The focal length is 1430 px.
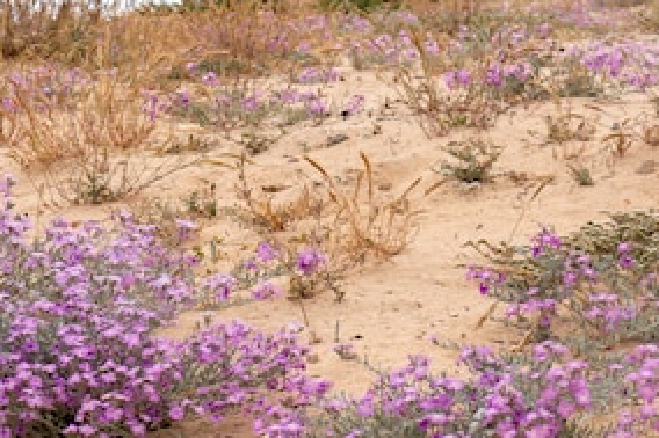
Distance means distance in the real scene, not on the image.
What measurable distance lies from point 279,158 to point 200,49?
2918 mm

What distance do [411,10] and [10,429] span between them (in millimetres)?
10712

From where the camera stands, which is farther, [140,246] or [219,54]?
[219,54]

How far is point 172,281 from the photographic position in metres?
4.70

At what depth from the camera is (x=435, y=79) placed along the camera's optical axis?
29.8ft

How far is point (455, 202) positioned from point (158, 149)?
6.45 ft

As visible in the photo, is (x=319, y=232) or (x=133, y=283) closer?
(x=133, y=283)

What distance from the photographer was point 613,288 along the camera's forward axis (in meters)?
5.05

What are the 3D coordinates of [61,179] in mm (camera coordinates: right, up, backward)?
(-1352, 198, -7131)

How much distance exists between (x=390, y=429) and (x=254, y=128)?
4.58 m

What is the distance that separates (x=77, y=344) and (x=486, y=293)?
1.53 m

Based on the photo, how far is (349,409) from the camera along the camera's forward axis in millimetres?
3853

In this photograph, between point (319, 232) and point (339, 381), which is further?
point (319, 232)

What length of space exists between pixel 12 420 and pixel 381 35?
7.24 m

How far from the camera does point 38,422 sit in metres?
4.13

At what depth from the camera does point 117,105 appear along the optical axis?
305 inches

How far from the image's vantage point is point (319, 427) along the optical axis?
3.82m

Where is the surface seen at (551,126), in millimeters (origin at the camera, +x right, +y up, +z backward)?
(1066, 451, -7012)

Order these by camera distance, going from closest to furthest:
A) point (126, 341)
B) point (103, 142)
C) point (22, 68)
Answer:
point (126, 341) < point (103, 142) < point (22, 68)

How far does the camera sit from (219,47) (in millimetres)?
10551

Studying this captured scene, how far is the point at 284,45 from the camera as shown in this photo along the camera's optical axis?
10836 millimetres

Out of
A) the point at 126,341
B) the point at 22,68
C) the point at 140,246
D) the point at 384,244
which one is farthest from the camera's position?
the point at 22,68

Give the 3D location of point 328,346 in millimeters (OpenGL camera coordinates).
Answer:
(-6, -420, -4743)
